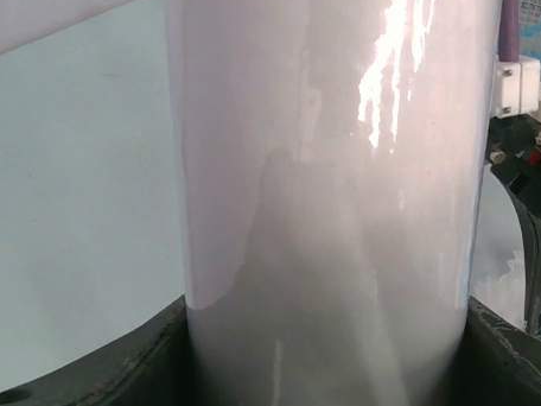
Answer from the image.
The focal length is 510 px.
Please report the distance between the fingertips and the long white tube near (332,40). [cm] 8.8 centimetres
